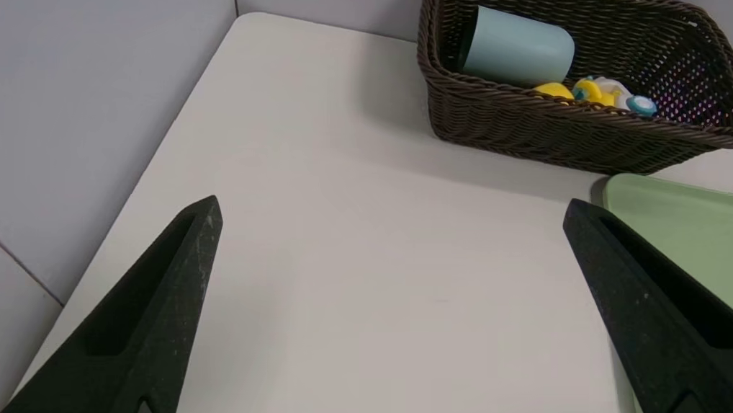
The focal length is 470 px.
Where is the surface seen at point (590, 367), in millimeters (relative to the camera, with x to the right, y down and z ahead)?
(173, 124, 354)

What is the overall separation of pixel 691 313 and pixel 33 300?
1.259ft

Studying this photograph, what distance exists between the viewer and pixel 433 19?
0.431 meters

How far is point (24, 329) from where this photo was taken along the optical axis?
31.7cm

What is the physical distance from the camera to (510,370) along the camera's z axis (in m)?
0.346

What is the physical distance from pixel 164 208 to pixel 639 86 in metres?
0.525

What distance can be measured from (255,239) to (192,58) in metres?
0.234

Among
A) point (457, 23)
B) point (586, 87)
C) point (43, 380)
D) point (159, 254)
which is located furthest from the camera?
point (457, 23)

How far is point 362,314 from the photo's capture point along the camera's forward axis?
361mm

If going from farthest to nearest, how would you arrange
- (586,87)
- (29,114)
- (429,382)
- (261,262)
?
1. (586,87)
2. (261,262)
3. (429,382)
4. (29,114)

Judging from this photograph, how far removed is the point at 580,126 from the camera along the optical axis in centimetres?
40.9

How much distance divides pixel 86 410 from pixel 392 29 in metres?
0.577

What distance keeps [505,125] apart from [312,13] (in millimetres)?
294

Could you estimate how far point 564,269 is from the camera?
406mm

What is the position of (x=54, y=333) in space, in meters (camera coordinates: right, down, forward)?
(-0.227, 0.092, 0.326)

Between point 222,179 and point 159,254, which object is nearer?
point 159,254

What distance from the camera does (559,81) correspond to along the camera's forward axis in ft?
1.606

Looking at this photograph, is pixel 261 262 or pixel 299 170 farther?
pixel 299 170

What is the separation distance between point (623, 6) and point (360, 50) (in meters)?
0.286

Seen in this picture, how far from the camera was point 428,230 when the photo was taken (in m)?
0.416

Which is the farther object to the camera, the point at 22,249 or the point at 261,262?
the point at 261,262

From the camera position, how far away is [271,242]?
391 mm

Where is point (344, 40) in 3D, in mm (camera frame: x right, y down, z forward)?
(-27, -203, 575)
